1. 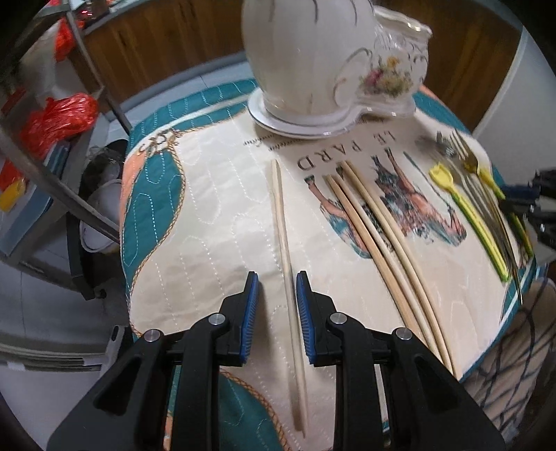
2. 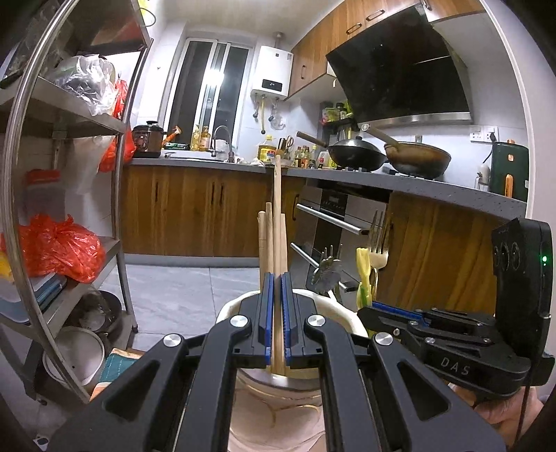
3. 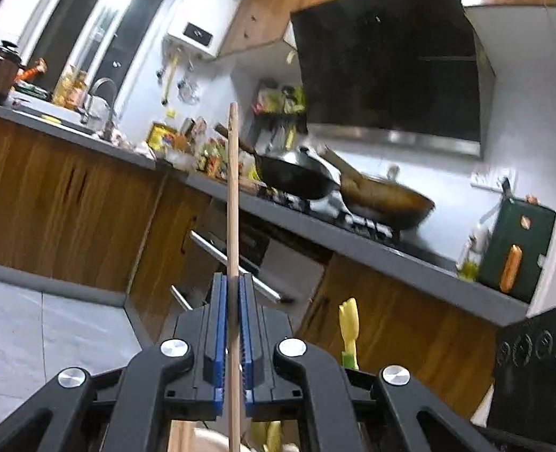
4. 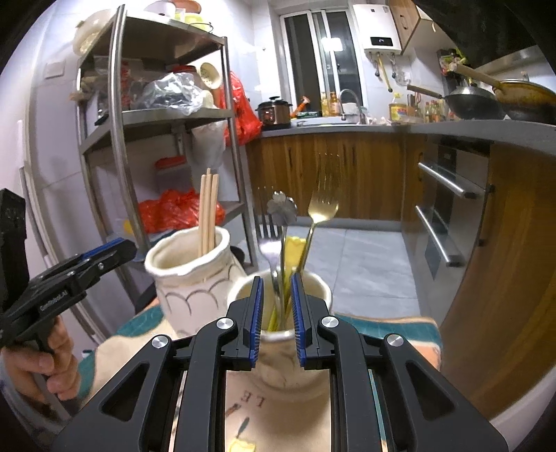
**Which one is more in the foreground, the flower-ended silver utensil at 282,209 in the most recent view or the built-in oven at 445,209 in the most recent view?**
I'd say the flower-ended silver utensil.

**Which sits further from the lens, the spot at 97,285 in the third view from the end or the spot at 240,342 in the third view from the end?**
Looks like the spot at 97,285 in the third view from the end.

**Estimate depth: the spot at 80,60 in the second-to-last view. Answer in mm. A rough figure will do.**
About 1609 millimeters.

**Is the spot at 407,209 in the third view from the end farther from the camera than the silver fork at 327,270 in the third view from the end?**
yes

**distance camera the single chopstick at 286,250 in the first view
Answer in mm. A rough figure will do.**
About 137 millimeters.

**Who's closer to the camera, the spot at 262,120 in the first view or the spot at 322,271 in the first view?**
I'd say the spot at 322,271 in the first view.

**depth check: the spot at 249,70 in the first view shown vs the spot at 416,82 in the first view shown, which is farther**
the spot at 249,70 in the first view shown

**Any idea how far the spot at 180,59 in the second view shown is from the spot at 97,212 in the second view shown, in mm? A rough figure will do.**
It comes to 1779 millimeters.

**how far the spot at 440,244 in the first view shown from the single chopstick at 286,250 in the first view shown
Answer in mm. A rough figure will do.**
About 122 millimeters apart.

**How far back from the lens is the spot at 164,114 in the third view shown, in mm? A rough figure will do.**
It's about 1918 millimeters away.

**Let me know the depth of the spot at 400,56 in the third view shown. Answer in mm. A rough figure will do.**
It's about 1047 millimeters away.

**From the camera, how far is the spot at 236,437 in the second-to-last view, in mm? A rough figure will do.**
The camera is 119 millimeters from the spot at 236,437 in the second-to-last view.

